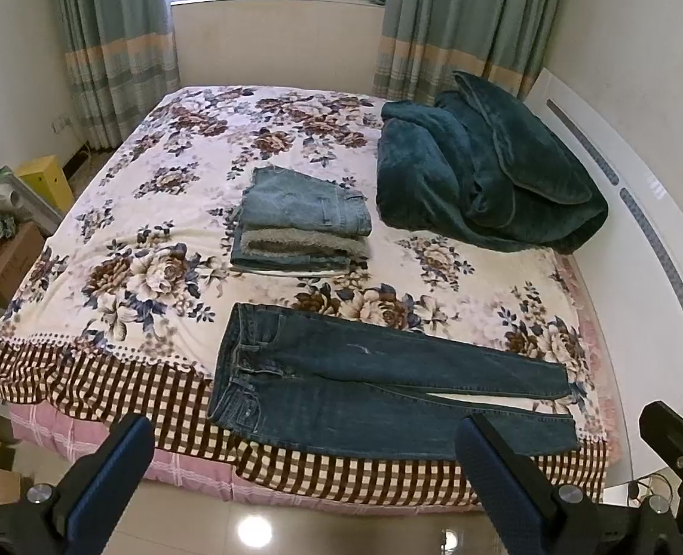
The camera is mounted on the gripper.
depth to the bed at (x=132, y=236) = 93 centimetres
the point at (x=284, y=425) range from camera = 67 centimetres
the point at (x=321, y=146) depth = 133 centimetres
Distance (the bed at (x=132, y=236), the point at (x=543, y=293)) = 125 centimetres
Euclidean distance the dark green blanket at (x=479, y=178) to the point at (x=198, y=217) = 84 centimetres
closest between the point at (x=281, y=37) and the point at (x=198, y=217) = the point at (x=198, y=217)
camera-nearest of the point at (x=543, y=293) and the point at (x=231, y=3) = the point at (x=543, y=293)
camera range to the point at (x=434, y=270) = 101 centimetres
